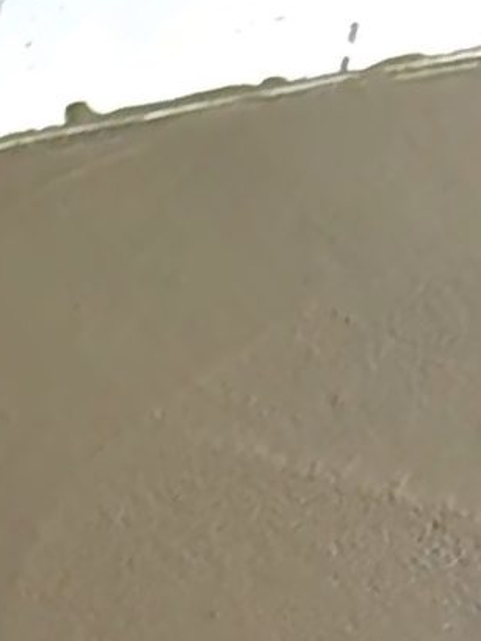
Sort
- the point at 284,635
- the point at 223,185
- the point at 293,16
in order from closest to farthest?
the point at 284,635, the point at 223,185, the point at 293,16

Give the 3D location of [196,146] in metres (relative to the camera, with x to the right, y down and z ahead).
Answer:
(-0.033, -0.129, 0.733)

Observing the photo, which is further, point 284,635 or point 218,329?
point 218,329

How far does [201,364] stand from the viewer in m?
0.62

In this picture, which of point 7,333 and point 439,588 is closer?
point 439,588

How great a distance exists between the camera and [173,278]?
0.65 m

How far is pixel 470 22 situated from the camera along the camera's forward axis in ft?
2.68

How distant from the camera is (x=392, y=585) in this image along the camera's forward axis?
524 mm

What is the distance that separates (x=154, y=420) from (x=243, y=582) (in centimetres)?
11.8

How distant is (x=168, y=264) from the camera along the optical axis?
660mm

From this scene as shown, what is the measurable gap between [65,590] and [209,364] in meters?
0.17

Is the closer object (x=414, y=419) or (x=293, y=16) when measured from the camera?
(x=414, y=419)

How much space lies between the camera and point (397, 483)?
559 mm

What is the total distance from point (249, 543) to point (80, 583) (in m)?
0.10

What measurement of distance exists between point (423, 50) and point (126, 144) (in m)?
0.26

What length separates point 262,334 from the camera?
0.63 m

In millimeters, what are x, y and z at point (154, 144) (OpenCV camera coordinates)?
(-65, -132, 738)

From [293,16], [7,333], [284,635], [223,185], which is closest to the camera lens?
[284,635]

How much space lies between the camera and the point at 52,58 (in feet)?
2.60

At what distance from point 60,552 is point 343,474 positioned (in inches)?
6.69

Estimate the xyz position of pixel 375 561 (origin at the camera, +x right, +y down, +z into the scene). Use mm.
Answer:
(75, 134, 532)

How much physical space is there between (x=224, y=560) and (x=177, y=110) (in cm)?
37.8

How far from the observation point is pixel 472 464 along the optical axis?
1.876 feet
